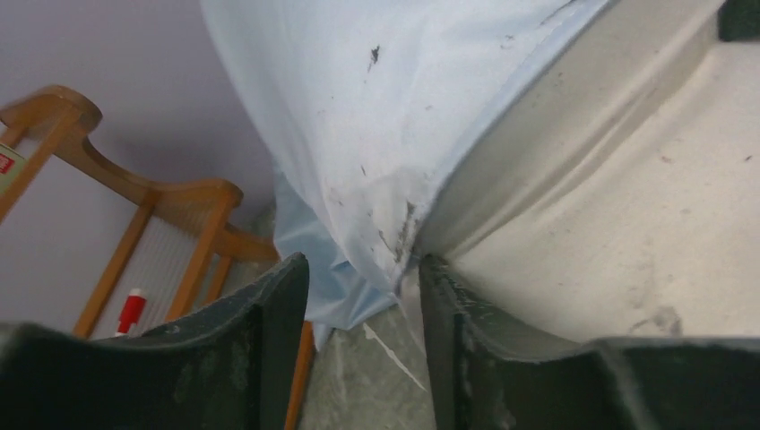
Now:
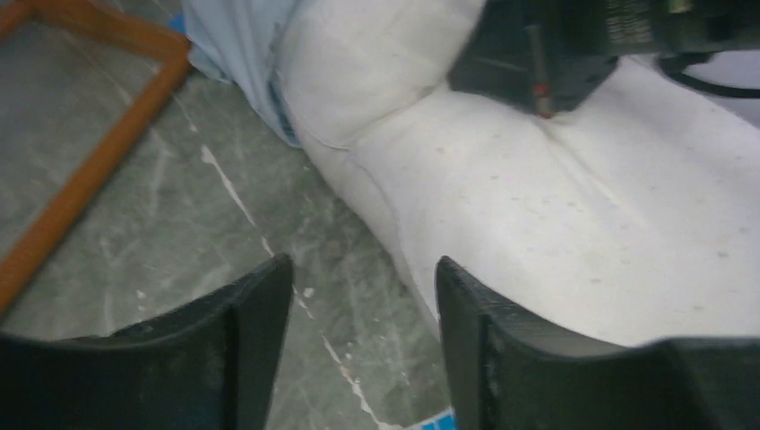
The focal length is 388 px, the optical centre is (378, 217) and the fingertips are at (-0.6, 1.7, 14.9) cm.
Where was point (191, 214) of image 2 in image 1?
[372, 392]
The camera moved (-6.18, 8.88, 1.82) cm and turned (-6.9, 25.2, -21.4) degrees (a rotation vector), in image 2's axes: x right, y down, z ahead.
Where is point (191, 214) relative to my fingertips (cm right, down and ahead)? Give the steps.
Same point in image 1: (372, 392)
Lens distortion: small
With the camera's turn undone = (372, 392) rotated by (6.9, -25.2, 21.4) degrees = (132, 311)
Parallax in y = 311 - 214 = 97 px
Pixels from centre = 311 - 217 = 94 px
Depth = (focal length * move down - pixels from centre * move ahead) / parallax = (388 * 8.88 - 94 * 1.82) / 97 = (3445.44 - 171.08) / 97 = 3274.36 / 97 = 33.8 cm
Right of the camera ~ -16.5 cm
Down from the camera ~ -0.2 cm
Offset = (right, down, depth) - fingertips = (-16.5, -0.2, 33.8) - (-0.6, 1.7, 14.9) = (-15.9, -1.9, 18.9) cm
Between the fingers? no
